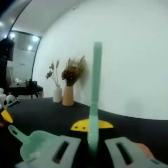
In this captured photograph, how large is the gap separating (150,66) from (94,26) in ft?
1.962

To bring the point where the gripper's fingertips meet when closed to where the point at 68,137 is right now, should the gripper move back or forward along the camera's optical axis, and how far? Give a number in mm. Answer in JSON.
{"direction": "back", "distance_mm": 69}

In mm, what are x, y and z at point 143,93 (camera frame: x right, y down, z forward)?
(338, 56, 315)

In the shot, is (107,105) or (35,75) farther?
(35,75)

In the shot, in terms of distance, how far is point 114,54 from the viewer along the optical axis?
0.435m

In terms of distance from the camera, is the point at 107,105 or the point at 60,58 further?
the point at 60,58

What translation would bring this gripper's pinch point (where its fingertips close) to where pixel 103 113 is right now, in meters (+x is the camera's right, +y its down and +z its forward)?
(0.089, 0.129, 0.299)

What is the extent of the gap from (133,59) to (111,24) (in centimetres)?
37.5

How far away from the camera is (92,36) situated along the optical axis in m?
0.554

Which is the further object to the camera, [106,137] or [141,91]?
[141,91]

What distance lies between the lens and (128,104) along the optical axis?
1.218ft

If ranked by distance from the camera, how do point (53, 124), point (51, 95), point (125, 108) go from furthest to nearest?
point (51, 95), point (125, 108), point (53, 124)

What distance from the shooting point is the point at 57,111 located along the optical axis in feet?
1.287

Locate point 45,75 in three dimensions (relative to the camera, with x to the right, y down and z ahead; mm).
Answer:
(-658, -150, 1126)

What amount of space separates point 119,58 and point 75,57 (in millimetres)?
415

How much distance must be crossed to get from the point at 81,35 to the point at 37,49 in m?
2.045

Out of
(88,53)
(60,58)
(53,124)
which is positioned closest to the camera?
(53,124)

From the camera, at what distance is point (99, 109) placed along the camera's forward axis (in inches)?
18.88

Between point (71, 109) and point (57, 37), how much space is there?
116.6 cm

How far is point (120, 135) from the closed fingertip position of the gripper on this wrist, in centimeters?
19.1

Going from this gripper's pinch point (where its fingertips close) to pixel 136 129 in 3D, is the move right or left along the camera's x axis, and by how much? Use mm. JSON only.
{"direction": "right", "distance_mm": 194}

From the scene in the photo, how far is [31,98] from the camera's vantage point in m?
0.508

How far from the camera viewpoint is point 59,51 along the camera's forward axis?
87.1 cm

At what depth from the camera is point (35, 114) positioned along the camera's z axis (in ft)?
0.970

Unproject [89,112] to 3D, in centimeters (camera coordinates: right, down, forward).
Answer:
(2.8, 17.6, 42.8)

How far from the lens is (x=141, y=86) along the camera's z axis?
325 millimetres

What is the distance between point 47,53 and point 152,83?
1497mm
